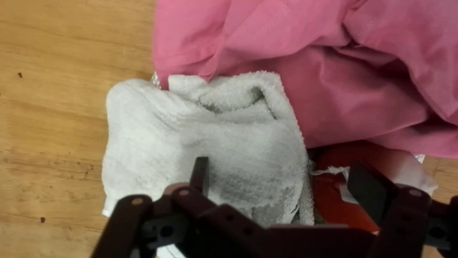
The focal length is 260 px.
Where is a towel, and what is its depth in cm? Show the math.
Location: (224, 119)
Opposite edges: (105, 152), (304, 147)
Apparent size = √((304 - 105)² + (152 - 147)²) = 199 px
Actual size ≈ 14.2 cm
Depth = focal length × actual size / apparent size = 260 × 14.2 / 199 = 18.6 cm
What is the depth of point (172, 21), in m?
0.204
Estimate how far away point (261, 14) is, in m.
0.165
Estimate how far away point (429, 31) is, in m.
0.163
